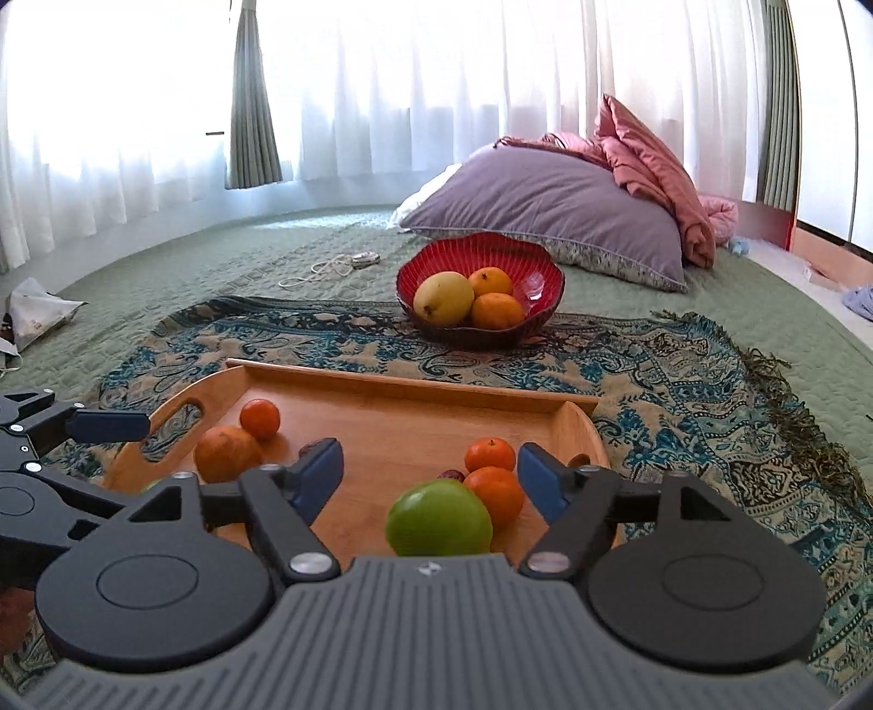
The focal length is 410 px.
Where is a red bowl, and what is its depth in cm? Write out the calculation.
Position in the image: (528, 265)
Edge pixels: (396, 291), (563, 291)
Apparent span = 563 − 396 = 167 px
True span ≈ 21.4 cm
Depth = focal length × true span ÷ apparent span = 410 × 21.4 ÷ 167 = 52.5 cm
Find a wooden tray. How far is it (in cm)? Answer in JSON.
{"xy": [398, 430], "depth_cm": 33.3}
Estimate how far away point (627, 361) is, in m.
0.43
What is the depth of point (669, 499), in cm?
7.1
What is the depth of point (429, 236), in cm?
98.5
